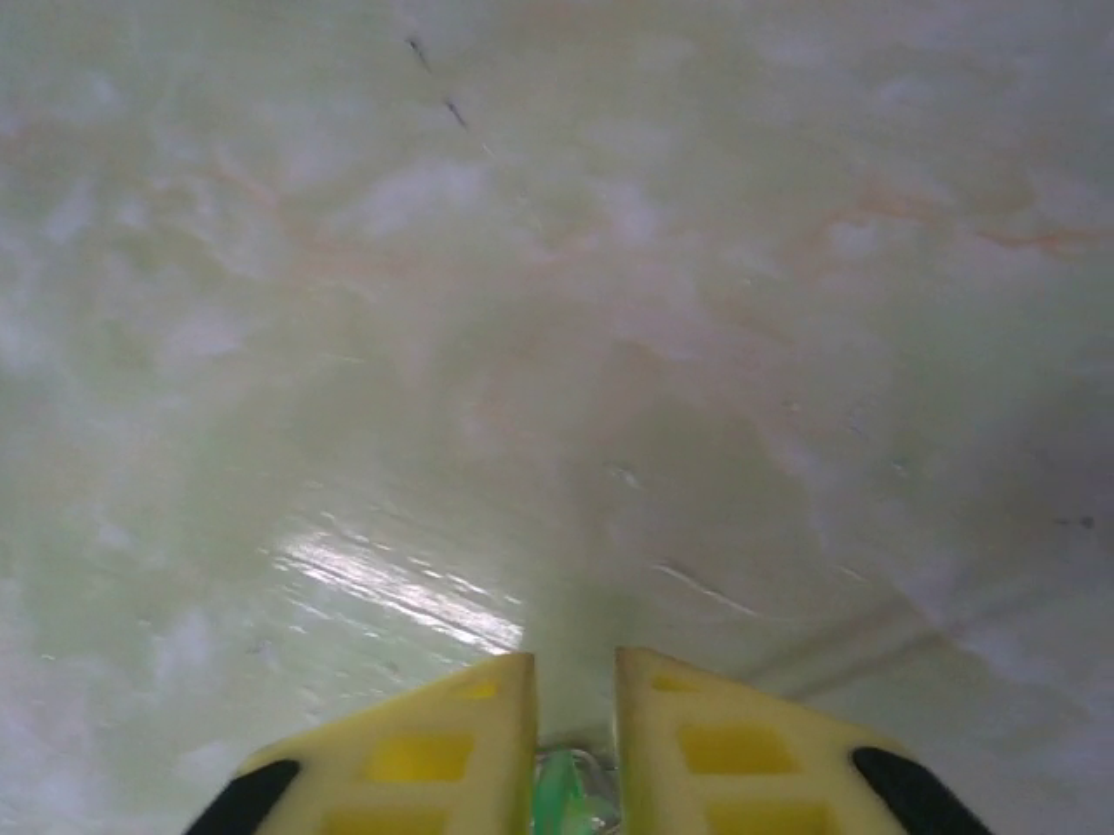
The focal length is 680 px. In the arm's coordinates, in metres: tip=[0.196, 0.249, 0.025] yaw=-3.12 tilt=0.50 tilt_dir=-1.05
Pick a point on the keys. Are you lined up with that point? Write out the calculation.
Keys: pixel (561, 804)
Going straight down, the gripper lands at: (597, 649)
Offset right in the image ≈ -0.005 m
Offset up in the image ≈ -0.023 m
Image right, in the arm's axes = (cos(yaw), sin(yaw)) = (cos(-3.12), sin(-3.12)) = (-1.000, -0.022)
Image up, in the arm's axes = (-sin(yaw), cos(yaw)) = (0.022, -1.000)
Move = offset right · image right + offset up · image up = -0.005 · (-1.000, -0.022) + (-0.023) · (0.022, -1.000) = (0.004, 0.023) m
New position = tip + move = (0.196, 0.249) + (0.004, 0.023) = (0.200, 0.272) m
Distance to move = √(0.004² + 0.023²) = 0.023 m
Lined up (within 0.02 m)? 0.023 ≥ 0.02, so no
